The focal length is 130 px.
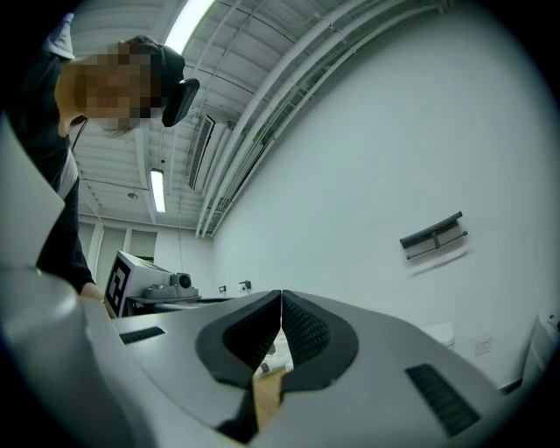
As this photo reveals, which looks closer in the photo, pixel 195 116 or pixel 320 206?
pixel 320 206

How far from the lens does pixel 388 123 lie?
0.542m

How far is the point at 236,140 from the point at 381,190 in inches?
59.38

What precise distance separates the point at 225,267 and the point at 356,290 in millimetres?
2390

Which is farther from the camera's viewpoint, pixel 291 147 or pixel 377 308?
pixel 291 147

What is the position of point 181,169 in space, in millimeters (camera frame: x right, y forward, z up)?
(-1670, 1809, 947)

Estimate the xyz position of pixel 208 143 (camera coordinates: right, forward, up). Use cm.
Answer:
(-90.0, 136.3, 102.6)

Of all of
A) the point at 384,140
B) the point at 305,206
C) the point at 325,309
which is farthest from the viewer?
the point at 305,206

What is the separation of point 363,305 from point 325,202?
675 millimetres

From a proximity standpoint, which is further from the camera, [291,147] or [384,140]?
[291,147]

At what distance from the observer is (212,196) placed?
7.254 ft

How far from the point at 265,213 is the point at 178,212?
8.821 feet

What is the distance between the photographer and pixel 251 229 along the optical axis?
1.690 meters

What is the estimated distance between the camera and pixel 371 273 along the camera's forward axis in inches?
23.11

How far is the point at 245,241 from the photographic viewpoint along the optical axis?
70.89 inches

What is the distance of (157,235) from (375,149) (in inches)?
174.62

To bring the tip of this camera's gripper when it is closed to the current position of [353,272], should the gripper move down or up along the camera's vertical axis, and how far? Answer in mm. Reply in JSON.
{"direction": "down", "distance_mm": 207}

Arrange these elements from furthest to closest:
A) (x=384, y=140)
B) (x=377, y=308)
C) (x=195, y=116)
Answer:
(x=195, y=116) > (x=384, y=140) > (x=377, y=308)

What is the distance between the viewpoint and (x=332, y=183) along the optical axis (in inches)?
33.11

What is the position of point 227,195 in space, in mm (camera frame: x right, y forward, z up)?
(-985, 2310, 558)

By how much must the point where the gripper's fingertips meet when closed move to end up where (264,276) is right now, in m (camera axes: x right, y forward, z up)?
(-0.169, 1.232, -0.486)

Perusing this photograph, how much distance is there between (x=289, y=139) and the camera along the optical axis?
4.249 ft

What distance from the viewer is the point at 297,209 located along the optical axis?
3.574 feet

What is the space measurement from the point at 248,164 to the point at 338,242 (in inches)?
64.75

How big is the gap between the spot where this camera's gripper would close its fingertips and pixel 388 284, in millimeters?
705

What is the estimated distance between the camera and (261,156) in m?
1.564

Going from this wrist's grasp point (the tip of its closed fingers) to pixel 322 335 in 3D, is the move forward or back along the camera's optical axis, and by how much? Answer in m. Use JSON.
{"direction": "back", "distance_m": 0.054}
